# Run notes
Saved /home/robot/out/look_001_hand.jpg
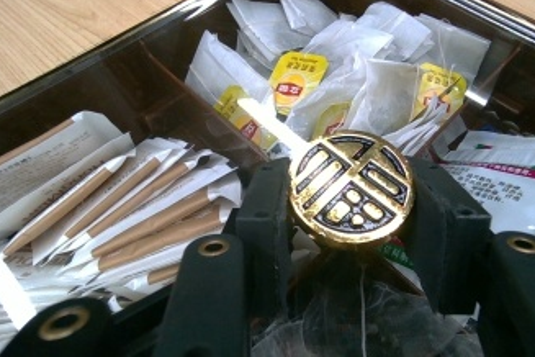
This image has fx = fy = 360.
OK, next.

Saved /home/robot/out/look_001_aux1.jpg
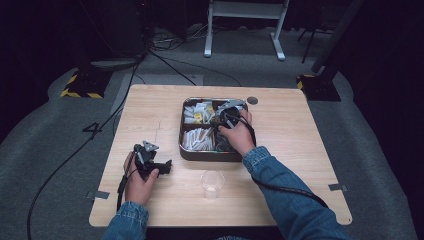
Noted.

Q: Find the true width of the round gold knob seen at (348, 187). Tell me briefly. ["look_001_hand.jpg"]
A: roughly 2.9 centimetres
